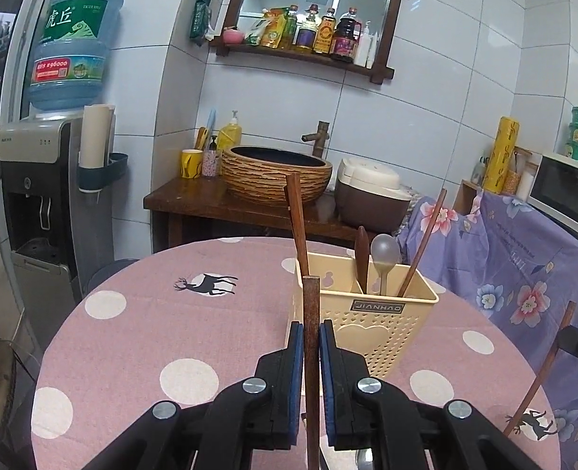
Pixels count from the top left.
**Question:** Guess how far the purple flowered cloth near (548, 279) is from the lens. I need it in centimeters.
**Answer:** 62.3 centimeters.

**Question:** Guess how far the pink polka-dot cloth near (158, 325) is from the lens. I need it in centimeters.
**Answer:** 36.7 centimeters.

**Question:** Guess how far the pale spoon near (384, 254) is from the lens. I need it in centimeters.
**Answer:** 31.0 centimeters.

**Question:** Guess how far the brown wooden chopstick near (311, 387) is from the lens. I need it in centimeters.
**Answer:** 11.7 centimeters.

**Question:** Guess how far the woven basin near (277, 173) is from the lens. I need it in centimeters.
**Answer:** 83.6 centimeters.

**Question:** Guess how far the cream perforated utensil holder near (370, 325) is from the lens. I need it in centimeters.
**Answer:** 26.2 centimeters.

